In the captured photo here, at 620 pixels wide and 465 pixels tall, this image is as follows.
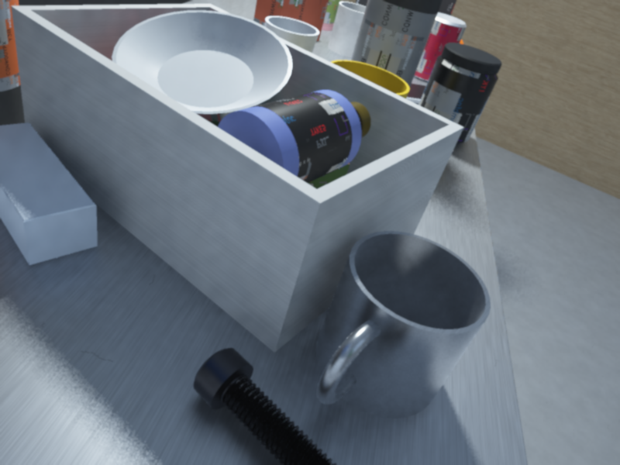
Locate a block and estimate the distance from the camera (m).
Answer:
[42, 198], 0.320 m

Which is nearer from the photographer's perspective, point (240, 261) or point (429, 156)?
point (240, 261)

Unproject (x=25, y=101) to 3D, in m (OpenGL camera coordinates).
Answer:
(-0.237, 0.110, -0.399)

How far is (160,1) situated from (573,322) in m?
1.809

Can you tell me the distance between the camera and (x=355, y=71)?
543mm

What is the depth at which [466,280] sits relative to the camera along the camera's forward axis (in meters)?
0.304

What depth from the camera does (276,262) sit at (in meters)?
0.280

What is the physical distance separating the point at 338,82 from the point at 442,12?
715 mm

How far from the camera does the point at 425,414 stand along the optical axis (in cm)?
30.3

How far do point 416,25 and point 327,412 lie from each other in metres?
0.473

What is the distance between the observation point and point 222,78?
40.7 centimetres

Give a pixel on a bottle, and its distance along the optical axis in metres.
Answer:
(303, 132), 0.298 metres

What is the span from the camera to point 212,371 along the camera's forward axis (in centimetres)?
25.8

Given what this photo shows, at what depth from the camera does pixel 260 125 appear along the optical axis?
284mm

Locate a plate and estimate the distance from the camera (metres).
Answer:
(206, 60), 0.421 metres

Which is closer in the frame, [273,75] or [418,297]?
[418,297]

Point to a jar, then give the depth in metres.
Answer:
(461, 85), 0.625 metres

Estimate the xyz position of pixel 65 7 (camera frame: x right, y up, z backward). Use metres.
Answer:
(-0.197, 0.182, -0.385)

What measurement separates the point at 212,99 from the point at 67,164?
132 mm

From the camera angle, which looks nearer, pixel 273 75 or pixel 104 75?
pixel 104 75

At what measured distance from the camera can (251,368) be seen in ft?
0.896
